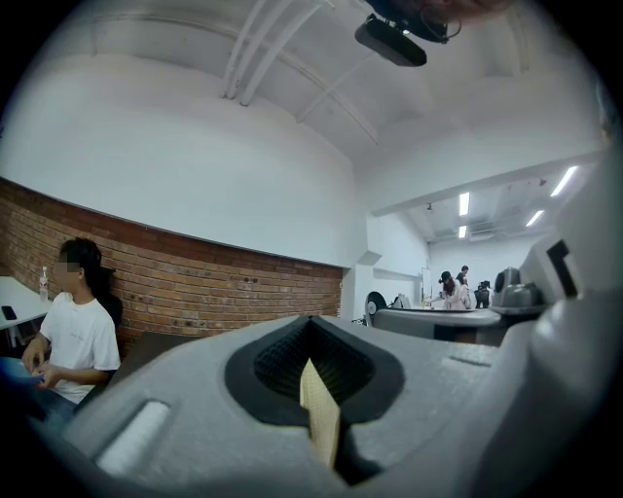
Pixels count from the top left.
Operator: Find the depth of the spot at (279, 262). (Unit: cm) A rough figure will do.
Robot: About 129 centimeters from the camera.
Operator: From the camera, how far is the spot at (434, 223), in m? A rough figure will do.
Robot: That's 3.75 meters.
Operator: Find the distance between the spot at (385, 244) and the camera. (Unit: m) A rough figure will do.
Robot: Close to 2.46 meters.
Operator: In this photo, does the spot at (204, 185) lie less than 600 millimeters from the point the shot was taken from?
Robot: No
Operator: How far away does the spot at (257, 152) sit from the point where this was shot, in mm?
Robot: That's 1111 millimeters.
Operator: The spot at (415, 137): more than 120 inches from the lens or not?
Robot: No
